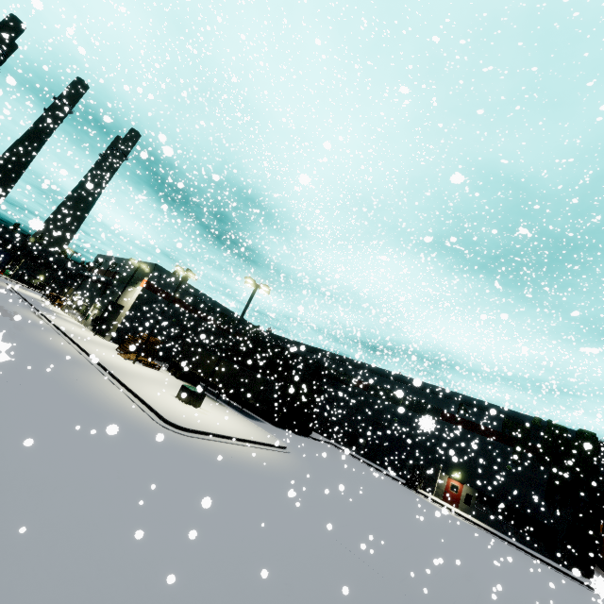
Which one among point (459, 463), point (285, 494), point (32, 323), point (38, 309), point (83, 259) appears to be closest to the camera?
point (285, 494)

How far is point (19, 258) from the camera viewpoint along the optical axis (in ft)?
241

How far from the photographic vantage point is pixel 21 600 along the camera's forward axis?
4242 mm

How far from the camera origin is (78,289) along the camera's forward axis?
50688mm

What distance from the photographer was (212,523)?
8.36 meters

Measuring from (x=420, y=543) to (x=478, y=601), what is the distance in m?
3.87

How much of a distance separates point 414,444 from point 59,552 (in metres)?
35.3

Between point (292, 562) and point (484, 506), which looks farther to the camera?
point (484, 506)

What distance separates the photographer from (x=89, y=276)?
47.1 m

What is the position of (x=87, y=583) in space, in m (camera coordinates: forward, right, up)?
(4.95, -3.52, -4.61)

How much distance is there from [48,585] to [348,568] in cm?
804

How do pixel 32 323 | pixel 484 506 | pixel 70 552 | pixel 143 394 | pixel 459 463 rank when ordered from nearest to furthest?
pixel 70 552, pixel 143 394, pixel 32 323, pixel 484 506, pixel 459 463

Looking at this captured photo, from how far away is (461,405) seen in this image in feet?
109

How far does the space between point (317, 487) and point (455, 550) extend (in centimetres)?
819

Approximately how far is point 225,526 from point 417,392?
3248 centimetres

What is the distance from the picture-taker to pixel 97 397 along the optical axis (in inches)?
572

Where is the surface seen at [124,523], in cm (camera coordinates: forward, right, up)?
(675, -398, -495)

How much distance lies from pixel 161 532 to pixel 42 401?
25.7 ft

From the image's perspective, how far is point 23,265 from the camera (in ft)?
227

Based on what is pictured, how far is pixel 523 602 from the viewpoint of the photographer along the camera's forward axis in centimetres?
1320

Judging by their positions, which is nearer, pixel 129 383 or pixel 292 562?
pixel 292 562

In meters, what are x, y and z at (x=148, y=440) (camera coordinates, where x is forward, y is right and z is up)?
(12.16, -6.18, -5.57)
